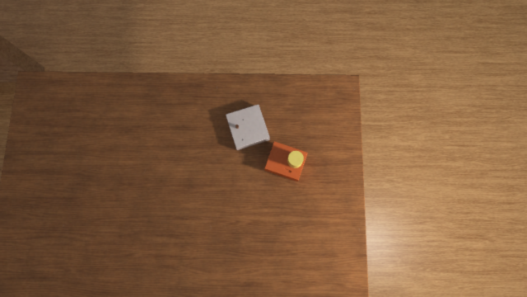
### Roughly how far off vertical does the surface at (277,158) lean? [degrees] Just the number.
90

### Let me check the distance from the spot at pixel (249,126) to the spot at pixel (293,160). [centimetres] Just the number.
16

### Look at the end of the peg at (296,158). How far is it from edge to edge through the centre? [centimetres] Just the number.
4

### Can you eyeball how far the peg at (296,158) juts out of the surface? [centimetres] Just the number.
4

